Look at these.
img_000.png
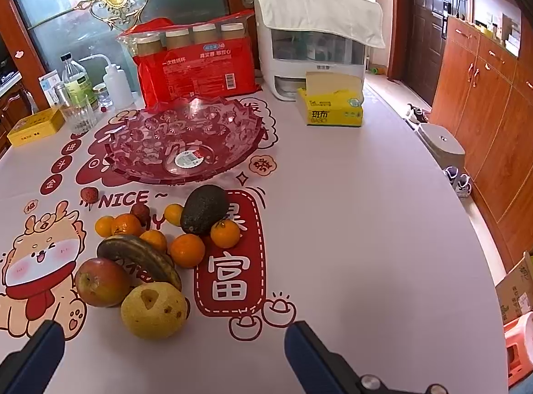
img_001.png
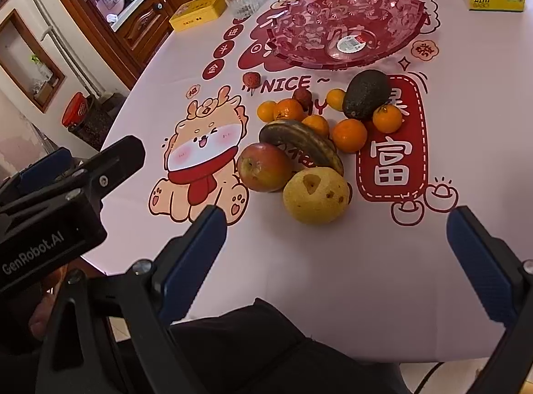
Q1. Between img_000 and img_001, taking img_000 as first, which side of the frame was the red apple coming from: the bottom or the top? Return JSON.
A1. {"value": "the bottom"}

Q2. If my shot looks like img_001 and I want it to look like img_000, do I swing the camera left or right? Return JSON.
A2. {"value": "right"}

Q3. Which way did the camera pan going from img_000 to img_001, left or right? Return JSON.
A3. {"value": "left"}

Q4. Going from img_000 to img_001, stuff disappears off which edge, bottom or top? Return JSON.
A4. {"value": "top"}

